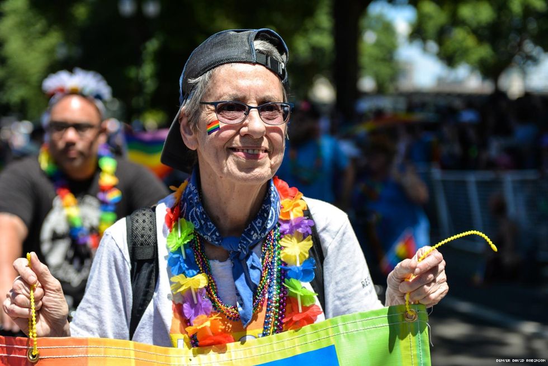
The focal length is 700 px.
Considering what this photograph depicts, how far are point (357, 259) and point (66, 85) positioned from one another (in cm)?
257

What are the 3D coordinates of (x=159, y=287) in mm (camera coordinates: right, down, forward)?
(-376, 343, 2314)

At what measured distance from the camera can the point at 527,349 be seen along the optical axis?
6551mm

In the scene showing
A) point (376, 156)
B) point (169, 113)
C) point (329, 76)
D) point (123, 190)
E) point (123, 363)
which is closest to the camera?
point (123, 363)

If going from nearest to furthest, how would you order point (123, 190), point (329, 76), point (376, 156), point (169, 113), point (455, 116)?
point (123, 190) → point (376, 156) → point (455, 116) → point (169, 113) → point (329, 76)

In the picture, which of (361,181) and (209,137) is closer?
(209,137)

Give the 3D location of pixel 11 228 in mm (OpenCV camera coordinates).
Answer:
(-1281, 220, 3436)

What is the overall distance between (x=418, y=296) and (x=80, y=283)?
2.15 metres

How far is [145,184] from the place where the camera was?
12.7ft

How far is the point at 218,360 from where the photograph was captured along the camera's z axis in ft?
7.22

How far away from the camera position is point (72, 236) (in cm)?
380

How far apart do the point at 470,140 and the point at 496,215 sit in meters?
5.81

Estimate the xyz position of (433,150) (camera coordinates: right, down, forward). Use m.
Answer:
(3.28, -0.66, 14.45)

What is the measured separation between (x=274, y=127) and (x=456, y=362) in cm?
461

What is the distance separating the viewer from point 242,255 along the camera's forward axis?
2.37 meters

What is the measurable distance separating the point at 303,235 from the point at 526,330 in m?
5.56

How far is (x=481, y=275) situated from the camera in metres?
9.47

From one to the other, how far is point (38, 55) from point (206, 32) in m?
20.5

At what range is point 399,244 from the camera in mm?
7250

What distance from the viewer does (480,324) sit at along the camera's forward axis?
755 centimetres

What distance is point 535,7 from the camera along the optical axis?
1945 centimetres

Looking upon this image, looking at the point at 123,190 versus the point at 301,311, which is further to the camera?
the point at 123,190

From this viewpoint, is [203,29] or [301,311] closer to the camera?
[301,311]
